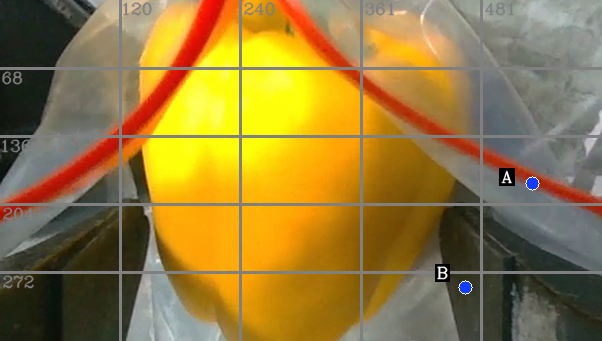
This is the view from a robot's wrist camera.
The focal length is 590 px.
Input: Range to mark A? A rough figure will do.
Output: 137 millimeters
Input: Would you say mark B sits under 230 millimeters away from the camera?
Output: yep
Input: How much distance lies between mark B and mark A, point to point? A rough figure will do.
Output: 32 millimeters
